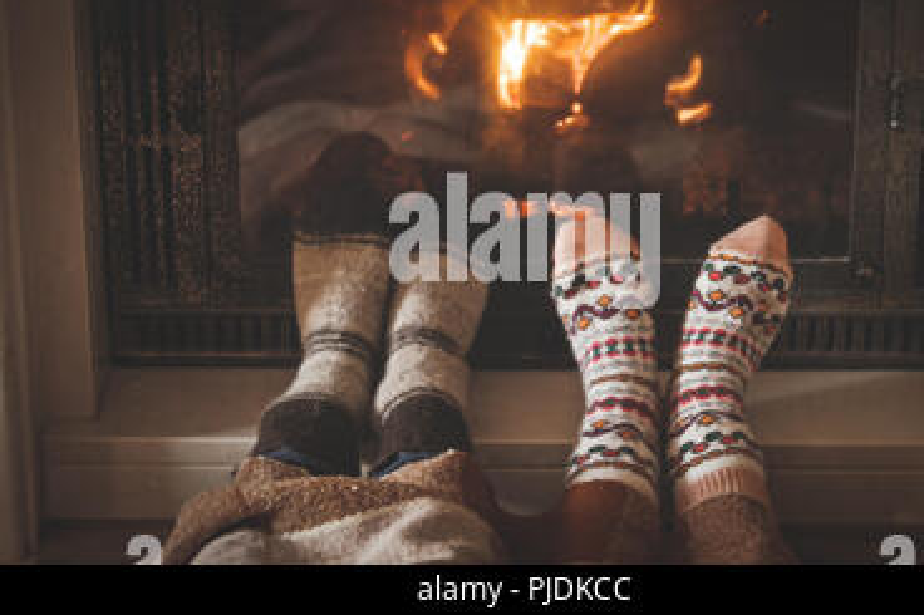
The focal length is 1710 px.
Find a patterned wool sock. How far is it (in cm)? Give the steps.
Pixel: (721, 385)
Opposite edges: (699, 558), (749, 224)
Size in pixels = sqrt((749 - 699)^2 + (558 - 224)^2) = 338 px
Real size ≈ 29.0 cm
Depth = focal length * real size / size in pixels = 1710 * 29.0 / 338 = 146.7 cm
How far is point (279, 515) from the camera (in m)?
1.230
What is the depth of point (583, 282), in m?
1.531
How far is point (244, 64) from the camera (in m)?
1.523
